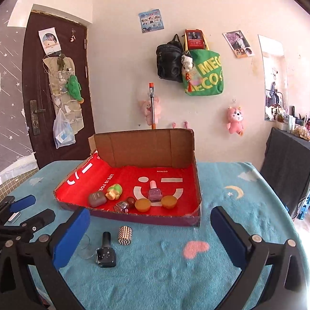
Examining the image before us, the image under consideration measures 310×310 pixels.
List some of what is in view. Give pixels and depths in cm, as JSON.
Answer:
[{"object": "box", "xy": [149, 218], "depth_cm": 26.4}, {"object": "pink heart", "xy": [195, 249], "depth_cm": 21.5}]

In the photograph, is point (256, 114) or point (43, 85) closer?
point (43, 85)

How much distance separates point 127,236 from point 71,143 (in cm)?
110.0

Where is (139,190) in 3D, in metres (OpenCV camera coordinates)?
(-0.043, 0.099, 0.393)

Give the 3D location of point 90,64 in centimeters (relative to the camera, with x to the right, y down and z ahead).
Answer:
(-67.2, -98.9, 124.9)

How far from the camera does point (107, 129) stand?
1.504 metres

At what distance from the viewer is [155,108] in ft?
3.984

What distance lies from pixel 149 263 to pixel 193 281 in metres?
0.083

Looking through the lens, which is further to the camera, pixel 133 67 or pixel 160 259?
pixel 133 67

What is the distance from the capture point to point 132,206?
1.058 feet

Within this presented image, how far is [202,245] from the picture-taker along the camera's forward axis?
221mm

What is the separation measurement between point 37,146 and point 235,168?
47.69 inches

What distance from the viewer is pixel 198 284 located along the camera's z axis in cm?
14.9

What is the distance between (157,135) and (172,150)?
0.233 feet

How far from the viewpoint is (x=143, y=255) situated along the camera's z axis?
0.703 feet

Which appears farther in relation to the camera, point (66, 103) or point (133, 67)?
point (133, 67)

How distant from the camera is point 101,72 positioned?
1.266 m

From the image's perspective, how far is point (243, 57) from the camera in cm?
90.5
